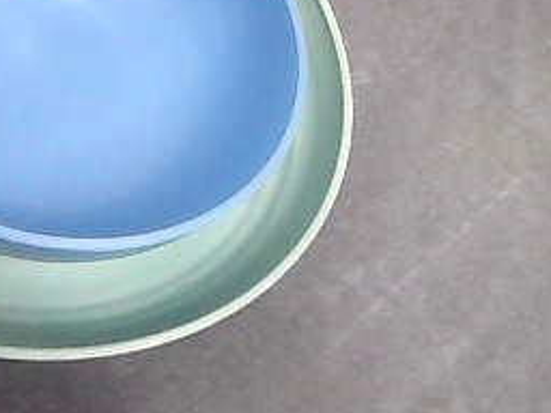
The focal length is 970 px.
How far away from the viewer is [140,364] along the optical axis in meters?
0.312

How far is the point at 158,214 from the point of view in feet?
1.031

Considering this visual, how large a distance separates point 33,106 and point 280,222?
3.47 inches

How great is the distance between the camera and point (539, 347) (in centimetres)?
36.1

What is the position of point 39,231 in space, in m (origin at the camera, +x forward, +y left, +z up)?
(0.312, 0.071, -0.008)

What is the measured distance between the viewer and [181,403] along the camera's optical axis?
1.019 feet

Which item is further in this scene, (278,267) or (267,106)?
(267,106)

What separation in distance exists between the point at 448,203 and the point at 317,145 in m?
0.066

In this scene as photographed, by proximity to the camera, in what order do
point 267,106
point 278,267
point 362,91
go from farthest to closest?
point 362,91 → point 267,106 → point 278,267

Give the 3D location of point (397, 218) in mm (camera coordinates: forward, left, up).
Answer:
(365, -45, -4)

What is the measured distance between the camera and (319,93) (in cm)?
35.1

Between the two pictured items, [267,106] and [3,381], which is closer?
[3,381]

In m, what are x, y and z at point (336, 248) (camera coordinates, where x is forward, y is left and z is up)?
(0.352, -0.022, -0.015)

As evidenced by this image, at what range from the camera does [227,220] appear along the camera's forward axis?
0.324 metres

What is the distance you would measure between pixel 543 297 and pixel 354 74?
0.115 metres

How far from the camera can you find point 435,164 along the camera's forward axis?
380mm

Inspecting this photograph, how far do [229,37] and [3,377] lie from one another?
134 millimetres

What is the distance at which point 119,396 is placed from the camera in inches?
12.02

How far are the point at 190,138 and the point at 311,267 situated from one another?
60 millimetres

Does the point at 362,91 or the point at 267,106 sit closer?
the point at 267,106

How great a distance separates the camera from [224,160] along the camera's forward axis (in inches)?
12.75

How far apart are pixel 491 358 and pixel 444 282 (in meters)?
0.033

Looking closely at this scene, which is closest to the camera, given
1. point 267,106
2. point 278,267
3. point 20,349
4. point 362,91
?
point 20,349
